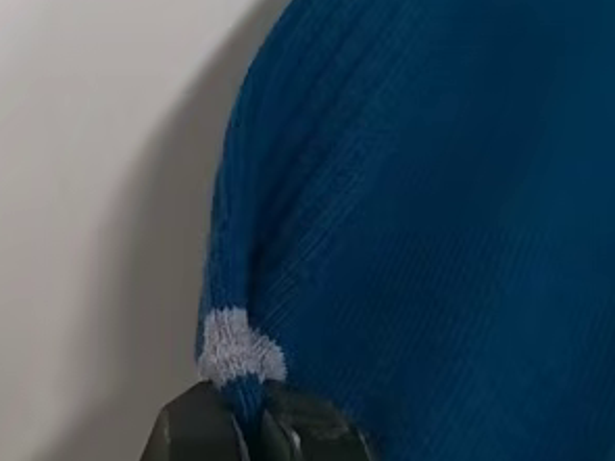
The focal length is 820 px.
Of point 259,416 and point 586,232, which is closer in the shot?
point 259,416

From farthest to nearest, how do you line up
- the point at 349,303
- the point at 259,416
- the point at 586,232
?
the point at 586,232, the point at 349,303, the point at 259,416

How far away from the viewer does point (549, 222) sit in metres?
0.135

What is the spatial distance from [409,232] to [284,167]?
2.0 cm

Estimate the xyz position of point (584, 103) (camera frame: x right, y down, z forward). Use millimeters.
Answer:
(46, -21, 153)

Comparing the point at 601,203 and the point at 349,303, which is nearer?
the point at 349,303

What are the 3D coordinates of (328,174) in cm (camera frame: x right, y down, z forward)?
(0.2, -0.7, 11.5)

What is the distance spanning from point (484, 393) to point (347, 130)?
4.0cm

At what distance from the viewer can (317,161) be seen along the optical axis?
115mm

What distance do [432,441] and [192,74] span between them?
2.57 inches

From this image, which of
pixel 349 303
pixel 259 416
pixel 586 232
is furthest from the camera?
pixel 586 232

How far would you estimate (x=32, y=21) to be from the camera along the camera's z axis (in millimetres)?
125

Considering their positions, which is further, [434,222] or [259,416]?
[434,222]

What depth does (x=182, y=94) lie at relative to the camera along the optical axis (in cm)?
12.8

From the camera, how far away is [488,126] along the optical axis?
135 millimetres

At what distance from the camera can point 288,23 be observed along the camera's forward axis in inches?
4.74

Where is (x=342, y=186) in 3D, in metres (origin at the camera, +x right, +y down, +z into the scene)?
(0.004, -0.006, 0.115)

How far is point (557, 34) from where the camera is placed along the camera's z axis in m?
0.155

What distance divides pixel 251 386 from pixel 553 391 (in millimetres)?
55

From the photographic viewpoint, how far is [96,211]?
0.114 metres

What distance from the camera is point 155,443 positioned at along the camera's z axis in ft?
0.247

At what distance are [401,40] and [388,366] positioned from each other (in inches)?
1.97

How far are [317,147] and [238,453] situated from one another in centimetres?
5.3
